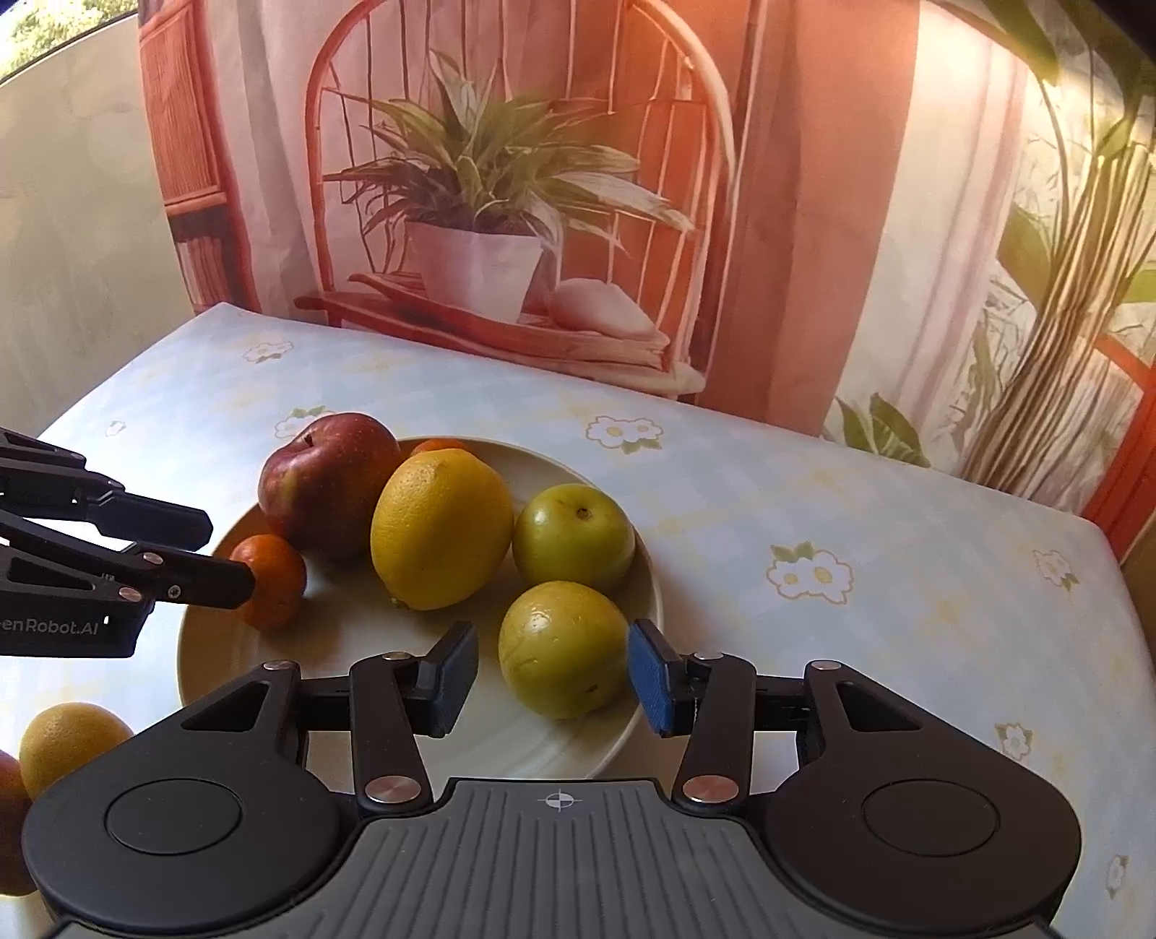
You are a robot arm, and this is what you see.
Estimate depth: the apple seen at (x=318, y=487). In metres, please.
0.202 m
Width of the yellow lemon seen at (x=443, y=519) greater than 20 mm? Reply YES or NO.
YES
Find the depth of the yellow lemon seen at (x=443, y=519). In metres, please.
0.189 m
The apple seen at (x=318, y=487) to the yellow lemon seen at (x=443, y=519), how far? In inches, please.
2.3 in
